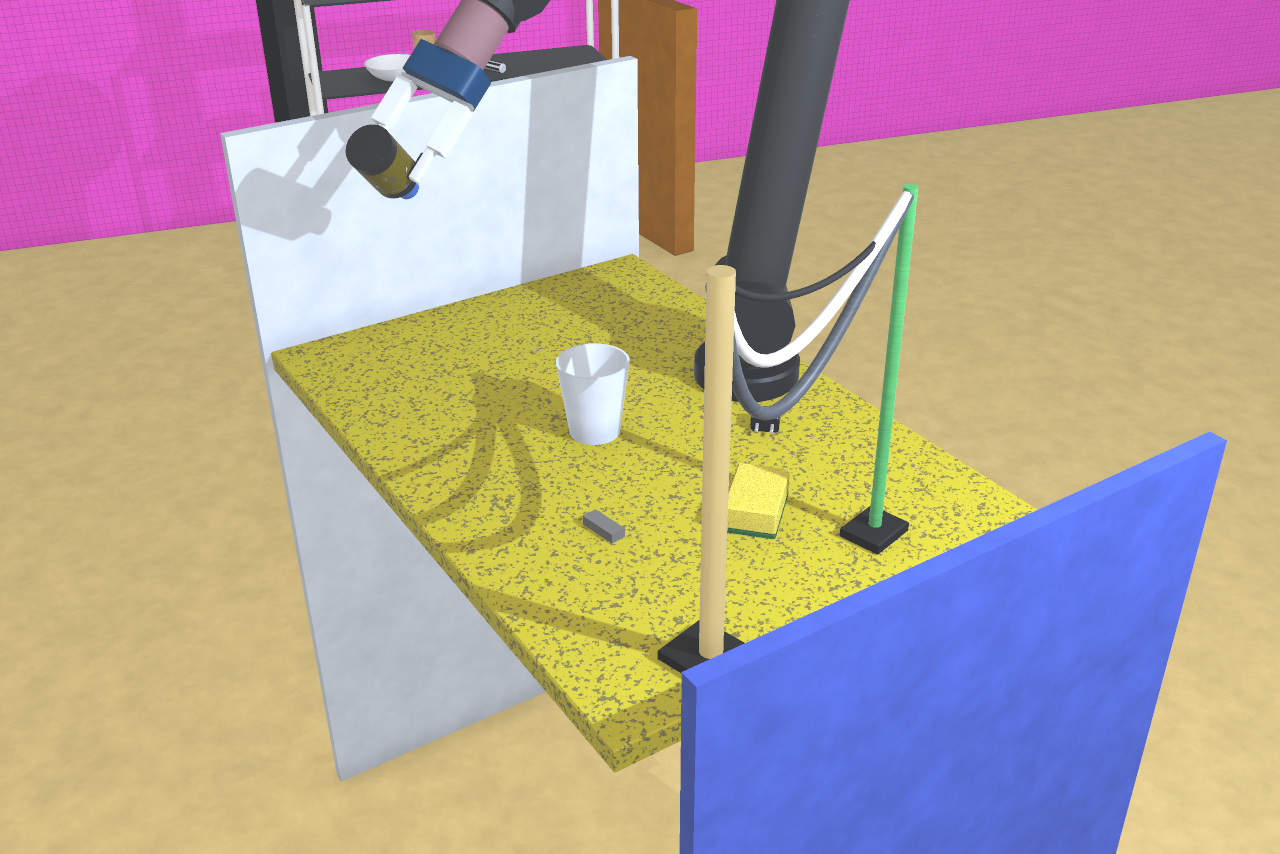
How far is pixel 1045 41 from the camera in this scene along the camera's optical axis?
5155 mm

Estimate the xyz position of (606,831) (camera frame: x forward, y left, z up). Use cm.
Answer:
(219.6, 5.6, -68.1)

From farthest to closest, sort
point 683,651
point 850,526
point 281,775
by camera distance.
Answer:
point 281,775
point 850,526
point 683,651

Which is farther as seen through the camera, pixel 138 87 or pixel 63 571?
pixel 138 87

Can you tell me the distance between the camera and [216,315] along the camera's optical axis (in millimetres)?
3859

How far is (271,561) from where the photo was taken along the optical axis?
2839mm

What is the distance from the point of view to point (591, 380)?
157.2cm

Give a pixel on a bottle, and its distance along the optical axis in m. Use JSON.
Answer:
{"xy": [381, 161], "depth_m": 1.549}

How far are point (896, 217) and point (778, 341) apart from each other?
0.455 m

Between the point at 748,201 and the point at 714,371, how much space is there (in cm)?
56.8

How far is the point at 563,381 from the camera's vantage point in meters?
1.596

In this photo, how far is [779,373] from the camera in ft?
5.632

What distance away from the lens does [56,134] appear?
4.149 meters

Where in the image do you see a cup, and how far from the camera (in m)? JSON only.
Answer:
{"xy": [593, 396], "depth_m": 1.588}

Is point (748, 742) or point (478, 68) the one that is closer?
point (748, 742)

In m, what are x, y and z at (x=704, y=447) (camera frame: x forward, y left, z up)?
(1.154, -0.057, -0.018)

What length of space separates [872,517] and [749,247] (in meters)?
0.397

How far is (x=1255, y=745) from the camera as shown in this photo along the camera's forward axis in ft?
7.717

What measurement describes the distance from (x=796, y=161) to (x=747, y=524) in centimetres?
45.2
